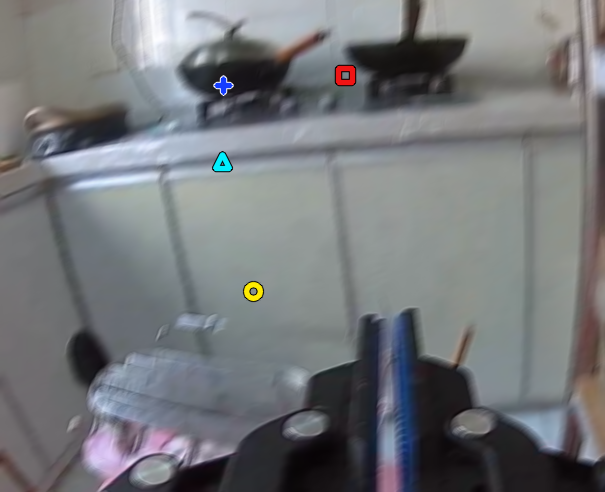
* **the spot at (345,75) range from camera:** 1441mm
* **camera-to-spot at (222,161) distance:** 1036mm
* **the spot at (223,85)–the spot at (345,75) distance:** 427mm
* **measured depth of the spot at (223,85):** 1203mm
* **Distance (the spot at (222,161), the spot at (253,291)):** 306mm
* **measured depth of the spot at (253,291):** 1138mm
